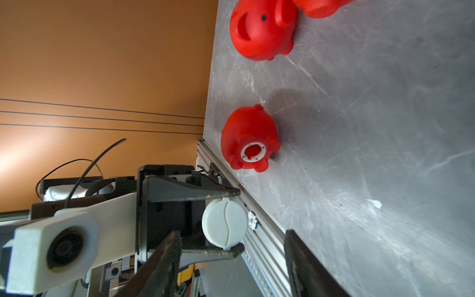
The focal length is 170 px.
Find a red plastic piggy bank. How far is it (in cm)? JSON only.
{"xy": [249, 140], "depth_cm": 26.9}
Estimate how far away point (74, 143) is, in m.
0.614
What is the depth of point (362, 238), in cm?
19.7
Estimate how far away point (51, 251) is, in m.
0.093
